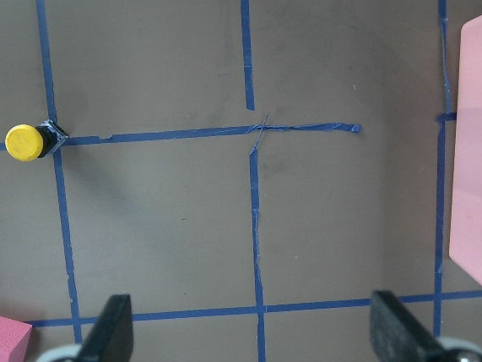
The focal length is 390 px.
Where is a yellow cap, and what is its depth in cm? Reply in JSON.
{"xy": [24, 138], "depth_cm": 40.4}
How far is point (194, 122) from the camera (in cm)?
47.8
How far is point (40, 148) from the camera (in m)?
0.409
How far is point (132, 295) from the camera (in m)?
0.508
